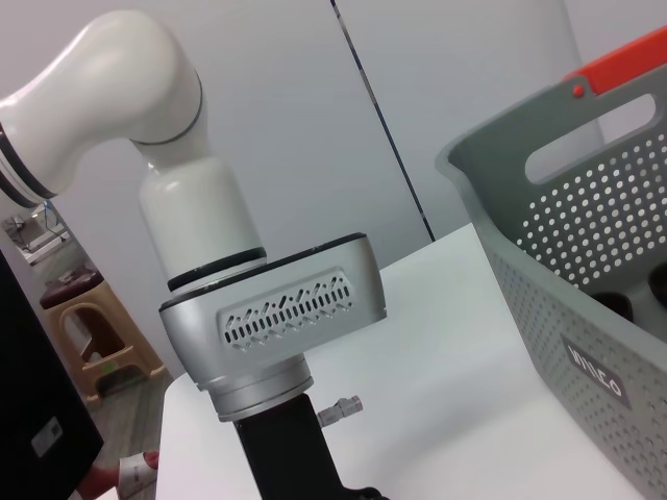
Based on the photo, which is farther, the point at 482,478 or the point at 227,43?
the point at 227,43

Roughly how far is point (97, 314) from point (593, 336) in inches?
98.74

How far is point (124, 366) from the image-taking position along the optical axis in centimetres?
251.8

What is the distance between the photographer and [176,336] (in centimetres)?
33.7

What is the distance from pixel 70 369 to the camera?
2.531 m

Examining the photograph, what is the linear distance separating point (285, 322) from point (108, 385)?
2.480 m

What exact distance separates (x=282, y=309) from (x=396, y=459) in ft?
0.695

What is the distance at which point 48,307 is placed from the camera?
8.064 ft

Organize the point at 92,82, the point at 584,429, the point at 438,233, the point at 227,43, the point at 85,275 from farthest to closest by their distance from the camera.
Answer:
1. the point at 85,275
2. the point at 438,233
3. the point at 227,43
4. the point at 584,429
5. the point at 92,82

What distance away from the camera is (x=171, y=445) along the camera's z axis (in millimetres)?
646

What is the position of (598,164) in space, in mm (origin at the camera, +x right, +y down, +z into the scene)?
(201, -70, 494)

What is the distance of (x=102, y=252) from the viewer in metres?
0.755

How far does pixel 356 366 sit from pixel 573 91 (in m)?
0.315

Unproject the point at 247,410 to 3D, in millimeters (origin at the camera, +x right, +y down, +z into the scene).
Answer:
(-50, 86, 345)

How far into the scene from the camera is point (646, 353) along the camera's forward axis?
25.3 centimetres

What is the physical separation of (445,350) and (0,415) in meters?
0.559

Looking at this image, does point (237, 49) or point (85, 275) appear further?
point (85, 275)

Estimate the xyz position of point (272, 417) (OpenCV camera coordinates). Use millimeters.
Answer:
(-37, 90, 350)

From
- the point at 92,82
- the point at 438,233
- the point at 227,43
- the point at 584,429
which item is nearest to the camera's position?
the point at 92,82

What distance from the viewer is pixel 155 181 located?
0.369 metres

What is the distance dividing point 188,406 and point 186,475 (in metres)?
0.113

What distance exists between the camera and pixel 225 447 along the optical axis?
60.0 cm

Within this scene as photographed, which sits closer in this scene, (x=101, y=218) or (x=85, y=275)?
(x=101, y=218)
